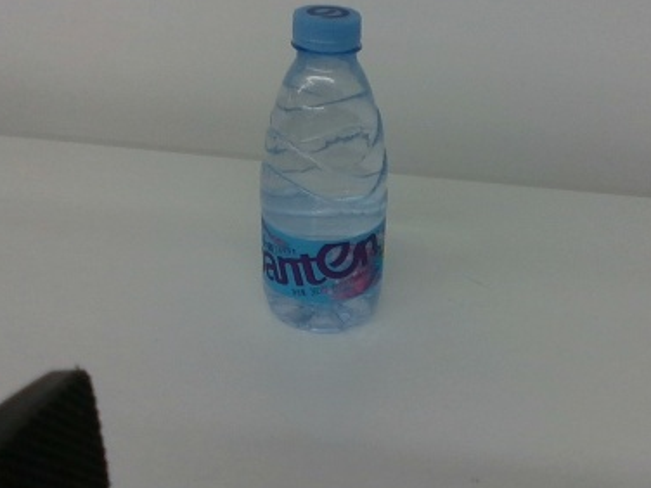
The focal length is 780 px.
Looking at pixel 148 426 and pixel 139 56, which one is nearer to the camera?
pixel 148 426

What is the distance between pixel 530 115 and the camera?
60.1cm

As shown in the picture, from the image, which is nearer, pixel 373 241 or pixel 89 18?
pixel 373 241

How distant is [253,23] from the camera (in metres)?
0.590

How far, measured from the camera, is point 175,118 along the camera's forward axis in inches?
25.18

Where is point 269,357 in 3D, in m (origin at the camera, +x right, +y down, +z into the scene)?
(-0.028, 0.057, 0.395)

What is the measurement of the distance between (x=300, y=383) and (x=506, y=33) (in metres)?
0.329

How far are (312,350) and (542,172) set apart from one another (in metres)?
0.310

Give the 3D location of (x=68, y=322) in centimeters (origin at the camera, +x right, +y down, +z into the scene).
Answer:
(-13.2, 4.1, 41.4)

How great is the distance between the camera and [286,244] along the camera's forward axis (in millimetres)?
380

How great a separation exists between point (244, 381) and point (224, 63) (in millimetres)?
312

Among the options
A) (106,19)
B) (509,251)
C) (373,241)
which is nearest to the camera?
(373,241)

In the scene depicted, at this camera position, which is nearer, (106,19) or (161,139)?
(106,19)

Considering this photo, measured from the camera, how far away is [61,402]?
111 millimetres

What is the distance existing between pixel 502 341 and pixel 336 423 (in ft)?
0.363

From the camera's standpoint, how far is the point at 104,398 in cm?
36.4

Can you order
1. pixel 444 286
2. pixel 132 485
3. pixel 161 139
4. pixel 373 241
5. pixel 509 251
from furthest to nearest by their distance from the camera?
pixel 161 139 → pixel 509 251 → pixel 444 286 → pixel 373 241 → pixel 132 485

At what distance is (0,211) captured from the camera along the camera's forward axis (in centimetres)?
51.3

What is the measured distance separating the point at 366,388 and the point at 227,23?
33.3 centimetres

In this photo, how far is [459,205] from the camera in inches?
21.62

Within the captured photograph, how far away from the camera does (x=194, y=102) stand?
630 mm

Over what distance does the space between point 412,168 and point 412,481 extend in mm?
348

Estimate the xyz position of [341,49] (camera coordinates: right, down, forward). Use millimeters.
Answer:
(7, -85, 339)
